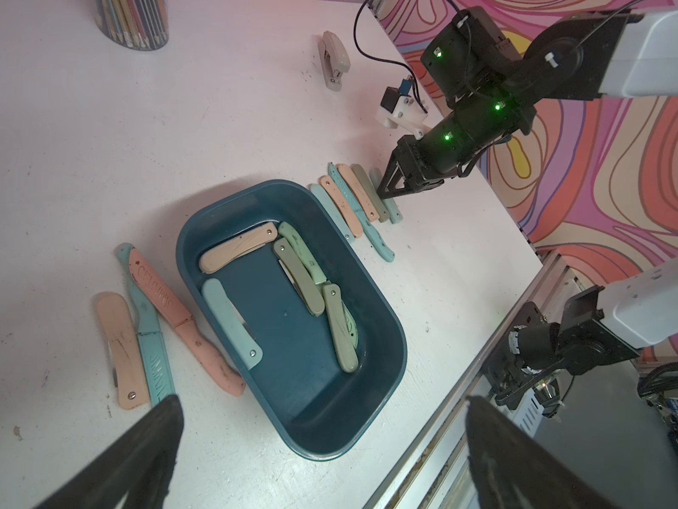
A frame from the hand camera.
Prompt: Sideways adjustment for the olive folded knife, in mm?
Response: right 24

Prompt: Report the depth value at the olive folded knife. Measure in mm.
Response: 335

